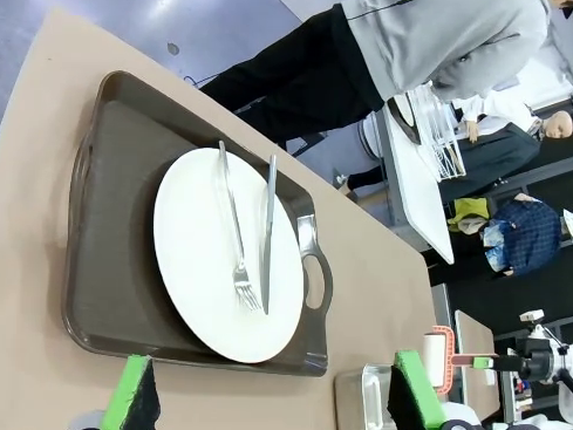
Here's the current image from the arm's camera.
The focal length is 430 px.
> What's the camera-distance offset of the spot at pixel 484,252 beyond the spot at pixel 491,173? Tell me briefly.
By about 88 centimeters.
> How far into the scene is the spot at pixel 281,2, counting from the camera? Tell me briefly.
Looks like 326 centimeters.
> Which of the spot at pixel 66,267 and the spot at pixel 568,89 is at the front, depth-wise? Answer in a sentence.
The spot at pixel 66,267 sits closer.
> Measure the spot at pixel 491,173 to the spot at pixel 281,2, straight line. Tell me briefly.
approx 215 centimeters
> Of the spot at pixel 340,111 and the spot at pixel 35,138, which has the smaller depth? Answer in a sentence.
The spot at pixel 35,138 is nearer.
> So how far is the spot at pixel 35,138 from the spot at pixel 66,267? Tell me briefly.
Looks like 12 centimeters.
